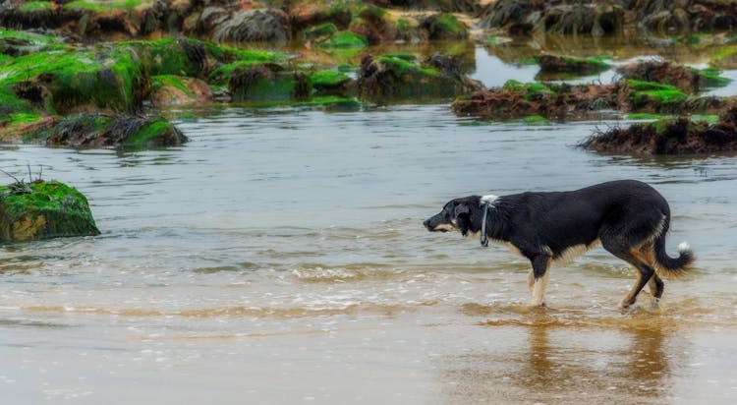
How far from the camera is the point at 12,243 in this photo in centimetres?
1132

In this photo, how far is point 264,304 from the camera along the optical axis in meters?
8.87

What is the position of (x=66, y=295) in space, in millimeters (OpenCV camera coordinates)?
(-2517, 773, 9164)

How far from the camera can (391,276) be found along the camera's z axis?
984 cm

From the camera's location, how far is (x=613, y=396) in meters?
5.97

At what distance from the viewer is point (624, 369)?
6605 mm

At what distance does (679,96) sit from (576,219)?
566 inches

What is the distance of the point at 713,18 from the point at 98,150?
117 ft

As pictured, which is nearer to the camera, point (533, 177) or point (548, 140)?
point (533, 177)

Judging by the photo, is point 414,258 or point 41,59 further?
point 41,59

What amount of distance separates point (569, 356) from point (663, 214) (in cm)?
184

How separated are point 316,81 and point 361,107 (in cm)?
378

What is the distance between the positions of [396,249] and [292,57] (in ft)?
92.6

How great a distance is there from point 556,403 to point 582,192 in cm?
310

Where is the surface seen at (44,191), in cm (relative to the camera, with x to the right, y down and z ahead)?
(-351, -12, 1193)

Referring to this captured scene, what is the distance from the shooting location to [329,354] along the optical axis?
23.1ft

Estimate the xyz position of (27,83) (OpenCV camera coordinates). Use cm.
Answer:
(-689, -241, 2220)

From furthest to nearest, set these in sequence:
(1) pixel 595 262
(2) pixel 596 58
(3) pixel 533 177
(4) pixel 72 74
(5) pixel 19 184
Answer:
(2) pixel 596 58 → (4) pixel 72 74 → (3) pixel 533 177 → (5) pixel 19 184 → (1) pixel 595 262

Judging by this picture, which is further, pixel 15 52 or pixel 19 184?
pixel 15 52

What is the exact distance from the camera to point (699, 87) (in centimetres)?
2566

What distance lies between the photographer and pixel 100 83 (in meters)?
22.2

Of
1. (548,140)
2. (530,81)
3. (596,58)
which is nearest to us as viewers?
(548,140)

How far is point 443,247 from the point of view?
11008 mm
